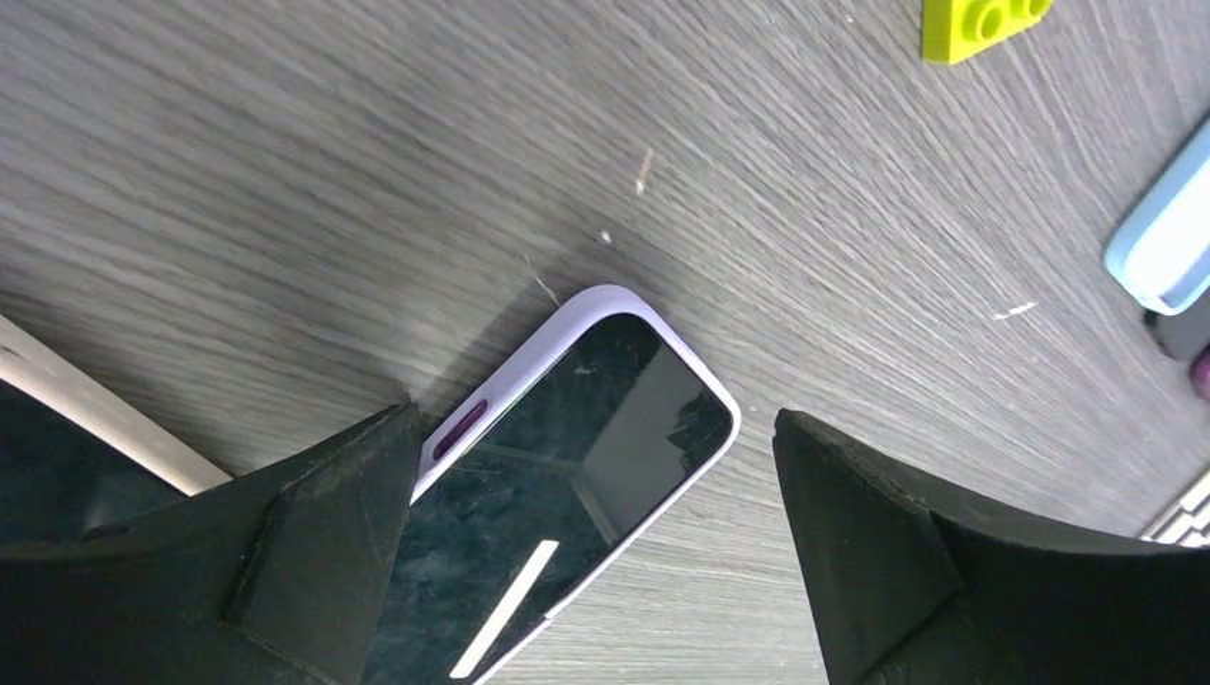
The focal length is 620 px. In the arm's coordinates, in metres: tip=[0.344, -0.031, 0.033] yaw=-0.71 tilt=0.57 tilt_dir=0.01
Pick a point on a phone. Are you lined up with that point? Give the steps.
Phone: at (598, 421)
Going straight down, the gripper lands at: (581, 407)
Gap right in the image ≈ 0.004 m
Gap up in the image ≈ -0.006 m
Image right, in the arm's axes = (cos(yaw), sin(yaw)) = (cos(-0.71), sin(-0.71)) = (0.758, -0.652)
Image up, in the arm's axes = (-sin(yaw), cos(yaw)) = (0.652, 0.758)
Move = gap right × image right + gap up × image up = 0.004 × (0.758, -0.652) + (-0.006) × (0.652, 0.758) = (-0.001, -0.007) m
Goal = tip + move = (0.344, -0.031) + (-0.001, -0.007) = (0.343, -0.038) m
Length of the move = √((-0.001)² + (-0.007)²) = 0.007 m
Lined up (within 0.02 m)? 0.007 < 0.02, so yes
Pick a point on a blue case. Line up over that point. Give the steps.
Blue case: at (1157, 250)
Going straight down, the gripper lands at: (581, 407)
Gap right in the image ≈ 0.278 m
Gap up in the image ≈ -0.005 m, after correcting for the viewing angle (in raw pixels, the point is above the landing spot)
Image right, in the arm's axes = (cos(yaw), sin(yaw)) = (cos(-0.71), sin(-0.71)) = (0.758, -0.652)
Image up, in the arm's axes = (-sin(yaw), cos(yaw)) = (0.652, 0.758)
Move = gap right × image right + gap up × image up = 0.278 × (0.758, -0.652) + (-0.005) × (0.652, 0.758) = (0.207, -0.185) m
Goal = tip + move = (0.344, -0.031) + (0.207, -0.185) = (0.551, -0.216) m
Length of the move = √(0.207² + (-0.185)²) = 0.278 m
Lined up to begin with (within 0.02 m)? 0.278 ≥ 0.02, so no
